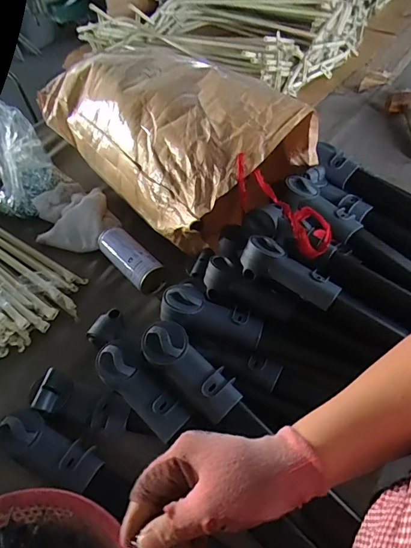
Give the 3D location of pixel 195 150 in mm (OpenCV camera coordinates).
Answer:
(-18, -222, 735)

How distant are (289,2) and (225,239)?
1.118m

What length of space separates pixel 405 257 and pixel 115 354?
1.665ft

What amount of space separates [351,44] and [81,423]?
1414mm

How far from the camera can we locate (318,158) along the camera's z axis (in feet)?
2.690

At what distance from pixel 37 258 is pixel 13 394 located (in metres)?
0.278

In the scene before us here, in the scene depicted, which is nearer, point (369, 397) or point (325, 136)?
point (369, 397)

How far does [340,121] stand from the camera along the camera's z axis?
109.7cm

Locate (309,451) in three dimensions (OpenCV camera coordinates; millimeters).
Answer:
(73, 125, 288)

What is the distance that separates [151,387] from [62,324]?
26.6 centimetres

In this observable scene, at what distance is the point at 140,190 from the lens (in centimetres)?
82.6

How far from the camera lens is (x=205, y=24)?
5.141ft

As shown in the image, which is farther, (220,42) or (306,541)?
(220,42)

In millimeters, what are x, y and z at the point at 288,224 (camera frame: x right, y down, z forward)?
(141, -85, 698)

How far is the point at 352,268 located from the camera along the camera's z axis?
0.653 metres

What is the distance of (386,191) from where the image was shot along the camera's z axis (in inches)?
31.21

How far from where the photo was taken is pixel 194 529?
0.925ft

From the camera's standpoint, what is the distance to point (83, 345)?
0.743 meters

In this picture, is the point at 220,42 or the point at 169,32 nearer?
the point at 220,42

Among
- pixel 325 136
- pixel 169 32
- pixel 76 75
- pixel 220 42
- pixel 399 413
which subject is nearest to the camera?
pixel 399 413

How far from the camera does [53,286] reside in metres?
0.776

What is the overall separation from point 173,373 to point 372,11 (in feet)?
5.198

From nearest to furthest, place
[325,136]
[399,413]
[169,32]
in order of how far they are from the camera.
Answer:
1. [399,413]
2. [325,136]
3. [169,32]
